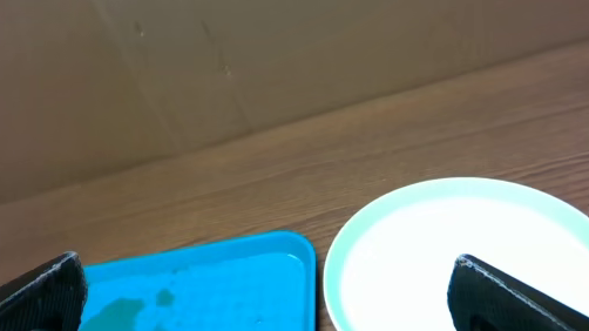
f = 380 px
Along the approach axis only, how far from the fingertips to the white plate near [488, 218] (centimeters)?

About 18cm along the axis.

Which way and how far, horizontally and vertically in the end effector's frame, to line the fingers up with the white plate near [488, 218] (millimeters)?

You'd move 181mm right and 119mm down.

